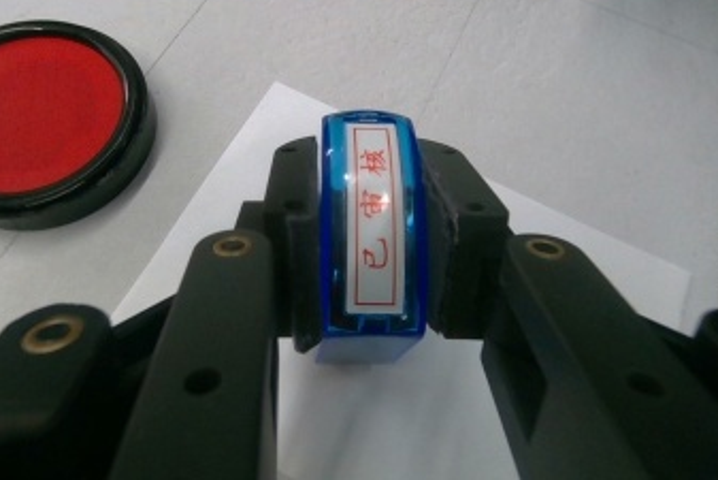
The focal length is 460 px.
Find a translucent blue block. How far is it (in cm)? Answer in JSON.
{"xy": [371, 197], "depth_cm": 8.2}
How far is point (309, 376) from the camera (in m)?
0.126
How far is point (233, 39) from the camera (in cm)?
16.6
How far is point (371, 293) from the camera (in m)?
0.086
